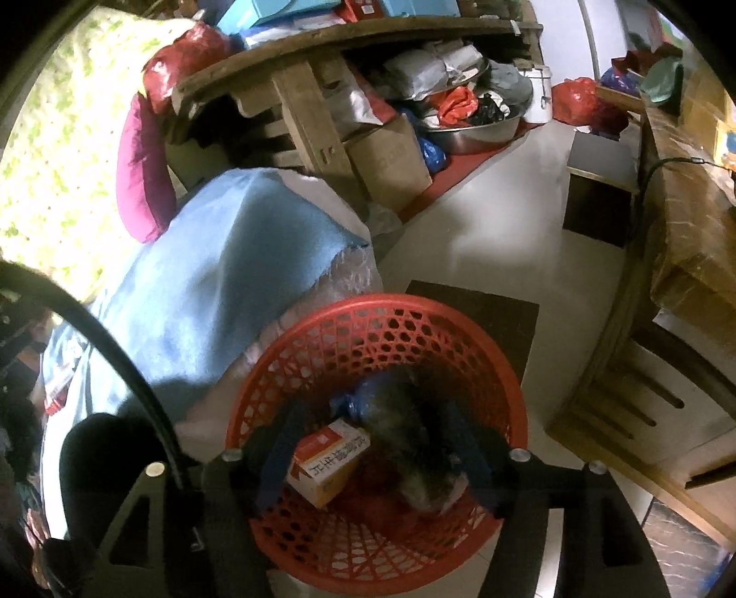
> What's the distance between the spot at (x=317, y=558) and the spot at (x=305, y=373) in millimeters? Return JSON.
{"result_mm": 178}
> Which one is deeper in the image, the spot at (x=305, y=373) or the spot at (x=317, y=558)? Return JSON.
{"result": "spot at (x=305, y=373)"}
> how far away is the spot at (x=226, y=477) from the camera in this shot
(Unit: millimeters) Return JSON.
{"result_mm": 63}
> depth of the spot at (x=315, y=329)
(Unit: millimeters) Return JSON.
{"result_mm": 265}
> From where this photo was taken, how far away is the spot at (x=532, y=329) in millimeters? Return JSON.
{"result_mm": 315}
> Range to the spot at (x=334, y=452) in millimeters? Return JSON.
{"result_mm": 236}
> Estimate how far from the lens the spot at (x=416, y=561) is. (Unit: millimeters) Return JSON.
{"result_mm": 136}
